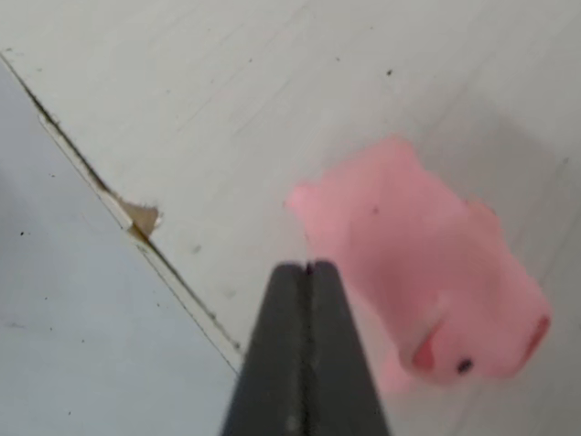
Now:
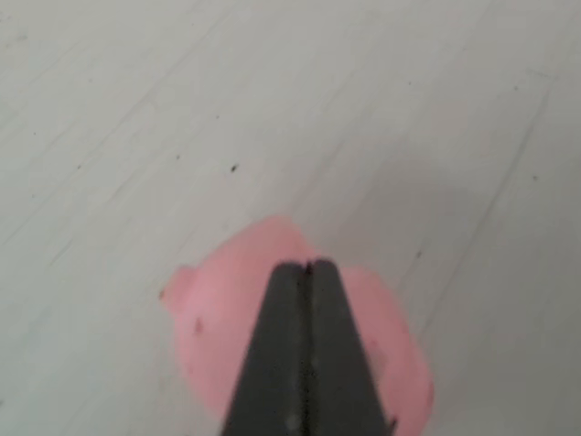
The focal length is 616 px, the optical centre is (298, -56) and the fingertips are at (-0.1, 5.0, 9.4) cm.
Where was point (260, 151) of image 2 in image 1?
[411, 62]
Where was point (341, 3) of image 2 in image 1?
out of view
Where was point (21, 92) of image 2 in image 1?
out of view
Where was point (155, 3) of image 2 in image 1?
out of view
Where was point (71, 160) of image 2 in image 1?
[243, 55]
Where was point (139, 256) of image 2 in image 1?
[307, 142]
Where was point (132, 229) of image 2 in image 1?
[300, 117]
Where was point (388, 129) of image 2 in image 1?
[526, 55]
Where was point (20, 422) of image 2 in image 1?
[216, 265]
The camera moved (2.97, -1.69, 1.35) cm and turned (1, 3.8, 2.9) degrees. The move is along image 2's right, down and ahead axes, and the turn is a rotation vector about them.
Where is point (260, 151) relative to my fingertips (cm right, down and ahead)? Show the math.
Same point in image 1: (411, 62)
Lens distortion: small
Without the rotation = (411, 62) rotated by (-1, -3.8, -2.9) degrees = (376, 67)
Disparity in x = 376 - 260 = 116 px
Pixels from centre = 376 - 298 = 78 px
Depth = (focal length * move right - pixels from centre * move ahead) / disparity = (616 * 2.97 - 78 * 1.35) / 116 = (1829.52 - 105.3) / 116 = 1724.22 / 116 = 14.9 cm
Right of the camera: about -0.9 cm
Down from the camera: about 4.7 cm
Offset = (right, down, depth) - fingertips = (-0.9, 4.7, 14.9) - (-0.1, 5.0, 9.4) = (-0.8, -0.3, 5.5) cm
If I closed now, would that point be between the fingertips? no
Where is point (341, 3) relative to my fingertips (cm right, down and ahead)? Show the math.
Same point in image 1: out of view, so can't triangulate
Estimated depth: about 17.4 cm
Right of the camera = (x - centre x) * depth / focal length = (341 - 298) * 17.4 / 616 = 1.2 cm
Down from the camera = (y - centre y) * depth / focal length = (3 - (-56)) * 17.4 / 616 = 1.7 cm
Offset = (right, down, depth) - fingertips = (1.2, 1.7, 17.4) - (-0.1, 5.0, 9.4) = (1.3, -3.3, 8.0) cm
If I closed now, would that point be between the fingertips? no
